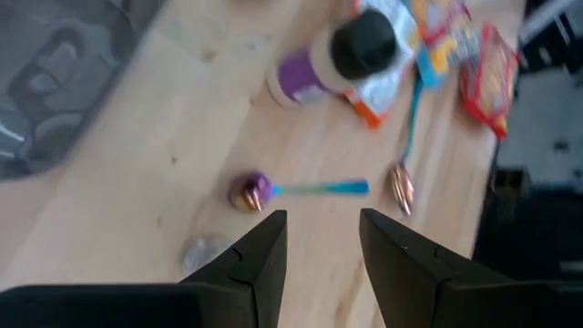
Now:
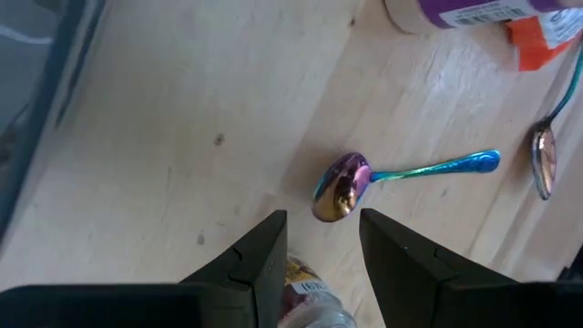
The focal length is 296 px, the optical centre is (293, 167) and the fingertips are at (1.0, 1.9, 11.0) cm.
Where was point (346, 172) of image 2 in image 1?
[257, 186]
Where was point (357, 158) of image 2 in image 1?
[263, 179]
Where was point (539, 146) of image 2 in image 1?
[399, 180]
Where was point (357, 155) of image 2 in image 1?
[263, 177]
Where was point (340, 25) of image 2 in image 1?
[242, 102]
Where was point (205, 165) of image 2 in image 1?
[165, 175]
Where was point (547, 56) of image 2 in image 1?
[376, 120]
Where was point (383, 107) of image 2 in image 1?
[277, 148]
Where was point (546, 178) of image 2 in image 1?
[407, 202]
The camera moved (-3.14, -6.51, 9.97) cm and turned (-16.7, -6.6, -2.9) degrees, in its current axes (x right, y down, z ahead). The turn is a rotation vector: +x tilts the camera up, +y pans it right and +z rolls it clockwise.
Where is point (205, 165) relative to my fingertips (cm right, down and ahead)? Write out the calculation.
In image 1: (165, 175)
Lens distortion: small
Corrected for the turn = (165, 175) rotated by (16.7, 6.6, 2.9) degrees = (202, 83)
Shift in y = 83 - 165 = -82 px
Pixels from centre = 83 - 167 = -84 px
Depth = (focal length * move down - pixels from centre * move ahead) / shift = (296 * (-6.51) - (-84) * 9.97) / (-82) = (-1926.96 - (-837.48)) / (-82) = -1089.48 / (-82) = 13.3 cm
Right of the camera = (x - centre x) * depth / focal length = (205 - 293) * 13.3 / 296 = -4.0 cm
Down from the camera = (y - centre y) * depth / focal length = (165 - 167) * 13.3 / 296 = -0.1 cm
Offset = (right, down, depth) - fingertips = (-4.0, -0.1, 13.3) - (1.0, 1.9, 11.0) = (-5.0, -2.0, 2.3) cm
If I closed now, would that point be between the fingertips? no
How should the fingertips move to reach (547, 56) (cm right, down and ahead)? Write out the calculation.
In image 1: (376, 120)
Lens distortion: small
Corrected for the turn = (376, 120) rotated by (16.7, 6.6, 2.9) degrees = (430, 26)
Shift in x = 430 - 547 = -117 px
Pixels from centre = 430 - 293 = 137 px
Depth = (focal length * move right - pixels from centre * move ahead) / shift = (296 * (-3.14) - 137 * 9.97) / (-117) = (-929.44 - 1365.89) / (-117) = -2295.33 / (-117) = 19.6 cm
Right of the camera ≈ 17.0 cm
Down from the camera ≈ -7.5 cm
Offset = (right, down, depth) - fingertips = (17.0, -7.5, 19.6) - (1.0, 1.9, 11.0) = (16.0, -9.4, 8.6) cm
If I closed now, would that point be between the fingertips? no
